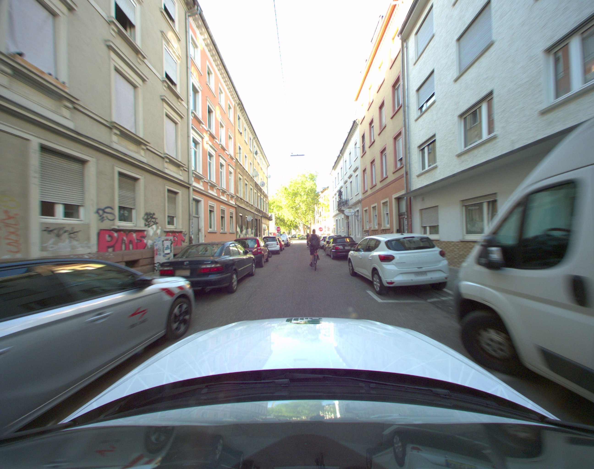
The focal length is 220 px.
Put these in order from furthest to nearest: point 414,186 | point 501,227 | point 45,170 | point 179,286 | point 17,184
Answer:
point 414,186
point 45,170
point 17,184
point 179,286
point 501,227

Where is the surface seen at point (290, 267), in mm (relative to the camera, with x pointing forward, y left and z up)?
(10229, 499, -1578)

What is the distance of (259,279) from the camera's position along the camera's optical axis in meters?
7.74

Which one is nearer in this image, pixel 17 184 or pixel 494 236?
pixel 494 236

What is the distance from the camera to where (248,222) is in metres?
26.1

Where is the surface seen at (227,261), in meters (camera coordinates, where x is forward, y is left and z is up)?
(5.79, 1.91, -0.72)

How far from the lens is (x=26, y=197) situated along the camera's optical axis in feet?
16.4

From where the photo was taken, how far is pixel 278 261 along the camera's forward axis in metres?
12.9

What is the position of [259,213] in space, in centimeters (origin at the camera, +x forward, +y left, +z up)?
(3275, 612, 291)

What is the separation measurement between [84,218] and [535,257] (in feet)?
31.2

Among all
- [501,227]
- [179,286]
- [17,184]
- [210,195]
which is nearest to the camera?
[501,227]

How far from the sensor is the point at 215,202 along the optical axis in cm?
1598

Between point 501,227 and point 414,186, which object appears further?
point 414,186

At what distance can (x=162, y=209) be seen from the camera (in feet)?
32.3

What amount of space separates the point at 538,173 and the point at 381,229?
14.4m

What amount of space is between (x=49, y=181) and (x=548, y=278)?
30.5ft

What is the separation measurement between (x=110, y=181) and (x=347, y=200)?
75.4ft

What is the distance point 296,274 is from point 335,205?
29.9 m

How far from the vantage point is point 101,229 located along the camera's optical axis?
679cm

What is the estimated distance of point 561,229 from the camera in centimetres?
167

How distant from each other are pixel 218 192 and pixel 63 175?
10850mm

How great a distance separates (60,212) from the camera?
21.7ft

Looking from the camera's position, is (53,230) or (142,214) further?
(142,214)
